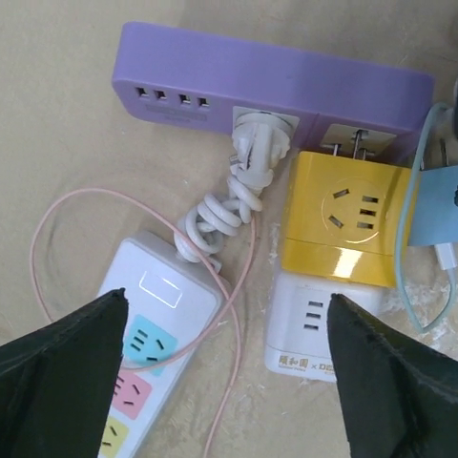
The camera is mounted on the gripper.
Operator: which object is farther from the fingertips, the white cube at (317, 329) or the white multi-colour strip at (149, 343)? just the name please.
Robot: white multi-colour strip
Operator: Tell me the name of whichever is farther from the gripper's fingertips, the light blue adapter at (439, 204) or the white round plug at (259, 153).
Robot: light blue adapter
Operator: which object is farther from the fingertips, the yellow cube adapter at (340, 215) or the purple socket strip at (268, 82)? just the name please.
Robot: purple socket strip
